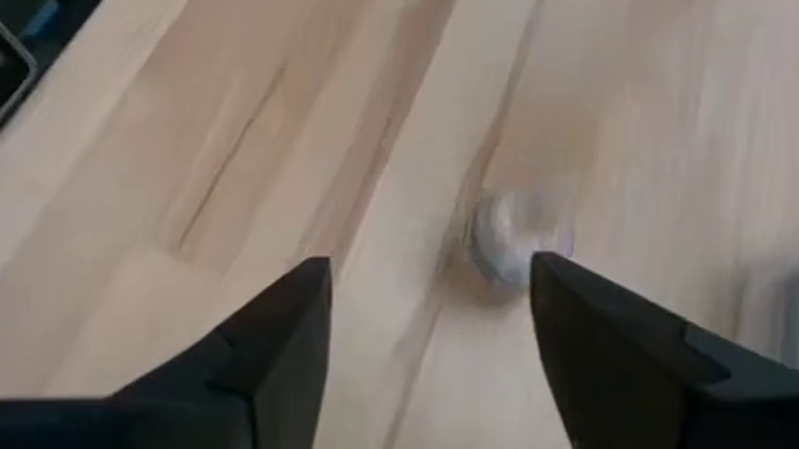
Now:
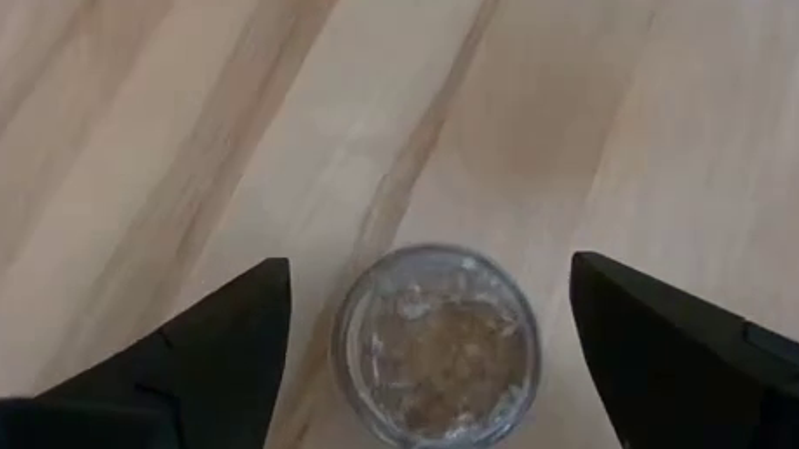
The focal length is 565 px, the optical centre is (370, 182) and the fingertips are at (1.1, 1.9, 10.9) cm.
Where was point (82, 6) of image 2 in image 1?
[277, 73]
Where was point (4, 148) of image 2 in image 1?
[238, 161]
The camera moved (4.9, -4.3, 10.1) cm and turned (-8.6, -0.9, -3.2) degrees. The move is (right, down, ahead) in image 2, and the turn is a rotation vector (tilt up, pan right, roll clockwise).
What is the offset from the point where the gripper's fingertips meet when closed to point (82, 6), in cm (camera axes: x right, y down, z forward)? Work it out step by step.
Same point in image 1: (277, 73)
Lens distortion: small
Corrected for the turn = (277, 73) rotated by (8.6, 0.9, 3.2) degrees = (291, -23)
Shift in x = 291 - 82 = 209 px
Pixels from centre = 291 - 370 = -79 px
Depth = (focal length * move right - pixels from centre * move ahead) / shift = (565 * 4.9 - (-79) * 10.1) / 209 = (2768.5 - (-797.9)) / 209 = 3566.4 / 209 = 17.1 cm
Right of the camera = (x - centre x) * depth / focal length = (82 - 370) * 17.1 / 565 = -8.7 cm
Down from the camera = (y - centre y) * depth / focal length = (6 - 182) * 17.1 / 565 = -5.3 cm
Offset = (right, down, depth) - fingertips = (-8.7, -5.3, 17.1) - (1.1, 1.9, 10.9) = (-9.8, -7.2, 6.2) cm
Would closing now pinch that exact spot? no
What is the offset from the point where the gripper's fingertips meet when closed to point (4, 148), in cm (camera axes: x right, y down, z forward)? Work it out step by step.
Same point in image 1: (238, 161)
Lens distortion: small
Corrected for the turn = (238, 161) rotated by (8.6, 0.9, 3.2) degrees = (249, 68)
Shift in x = 249 - 4 = 245 px
Pixels from centre = 249 - 370 = -121 px
Depth = (focal length * move right - pixels from centre * move ahead) / shift = (565 * 4.9 - (-121) * 10.1) / 245 = (2768.5 - (-1222.1)) / 245 = 3990.6 / 245 = 16.3 cm
Right of the camera = (x - centre x) * depth / focal length = (4 - 370) * 16.3 / 565 = -10.6 cm
Down from the camera = (y - centre y) * depth / focal length = (148 - 182) * 16.3 / 565 = -1.0 cm
Offset = (right, down, depth) - fingertips = (-10.6, -1.0, 16.3) - (1.1, 1.9, 10.9) = (-11.7, -2.9, 5.4) cm
Would closing now pinch that exact spot? no
